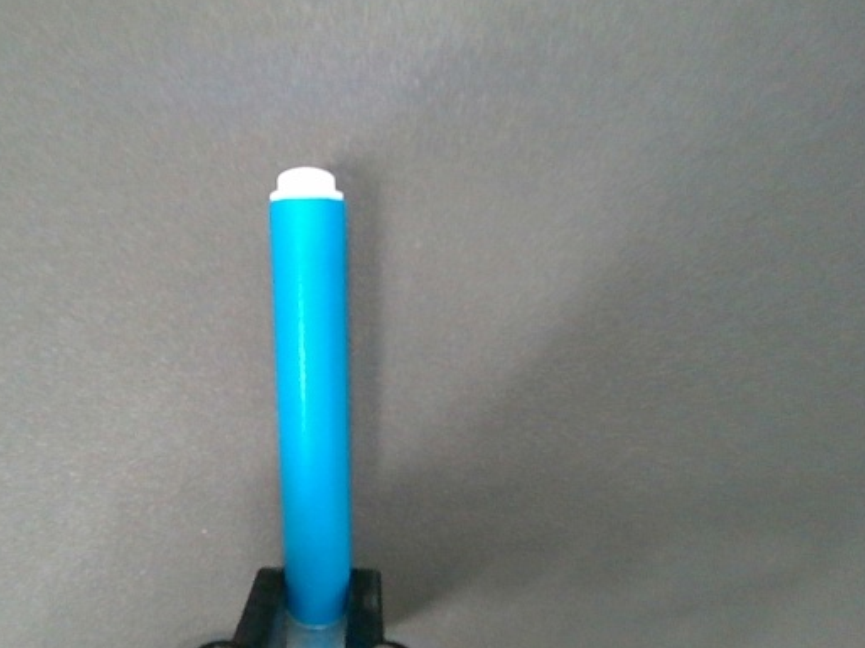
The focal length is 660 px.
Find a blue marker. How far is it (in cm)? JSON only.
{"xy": [306, 203], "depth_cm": 12.8}
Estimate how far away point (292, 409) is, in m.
0.14
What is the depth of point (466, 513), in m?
0.16
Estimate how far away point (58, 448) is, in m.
0.16
